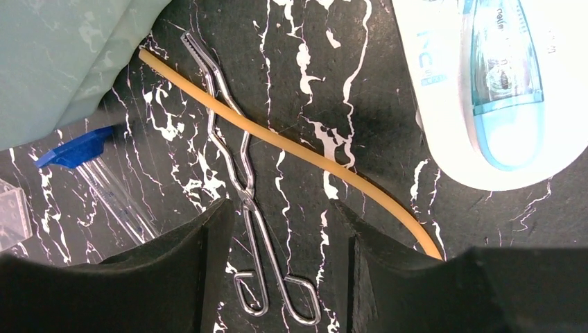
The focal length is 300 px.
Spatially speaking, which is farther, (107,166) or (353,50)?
(107,166)

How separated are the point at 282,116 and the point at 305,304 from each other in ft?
0.516

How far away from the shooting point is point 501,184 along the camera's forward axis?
0.159m

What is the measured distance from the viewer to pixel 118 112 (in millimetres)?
244

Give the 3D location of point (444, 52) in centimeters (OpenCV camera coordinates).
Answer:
(7.4, -5.8, 14.7)

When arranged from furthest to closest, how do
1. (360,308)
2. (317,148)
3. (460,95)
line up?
(317,148) → (460,95) → (360,308)

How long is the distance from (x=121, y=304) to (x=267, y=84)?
0.157 m

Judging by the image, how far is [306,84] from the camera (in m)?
0.180

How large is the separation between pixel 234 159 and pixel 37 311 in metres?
0.183

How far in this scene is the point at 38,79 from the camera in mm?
143

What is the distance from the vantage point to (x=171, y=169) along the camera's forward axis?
0.247 meters

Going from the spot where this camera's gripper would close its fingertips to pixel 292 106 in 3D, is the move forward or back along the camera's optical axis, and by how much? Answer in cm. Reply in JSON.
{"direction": "forward", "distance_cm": 4.0}

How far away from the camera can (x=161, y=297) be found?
0.218 feet

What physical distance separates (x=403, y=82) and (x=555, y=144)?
7.7 cm

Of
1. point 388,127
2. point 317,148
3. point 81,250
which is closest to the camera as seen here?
point 388,127

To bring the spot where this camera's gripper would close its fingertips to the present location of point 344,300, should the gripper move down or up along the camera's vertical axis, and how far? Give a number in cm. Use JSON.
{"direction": "down", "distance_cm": 2.6}

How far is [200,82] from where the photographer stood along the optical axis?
20.6cm

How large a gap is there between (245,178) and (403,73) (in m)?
0.127

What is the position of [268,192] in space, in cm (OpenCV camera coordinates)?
(-1.9, 1.7, 22.0)

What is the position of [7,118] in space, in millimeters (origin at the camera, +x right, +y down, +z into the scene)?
(-139, -25, 145)

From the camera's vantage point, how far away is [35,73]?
138 millimetres

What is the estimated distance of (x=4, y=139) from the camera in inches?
6.07

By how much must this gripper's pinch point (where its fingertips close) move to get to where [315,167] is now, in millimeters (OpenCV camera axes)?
(21, -19, 50)

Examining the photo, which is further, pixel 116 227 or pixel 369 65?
pixel 116 227

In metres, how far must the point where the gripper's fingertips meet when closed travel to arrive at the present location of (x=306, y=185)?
0.060

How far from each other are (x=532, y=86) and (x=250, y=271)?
0.735 feet
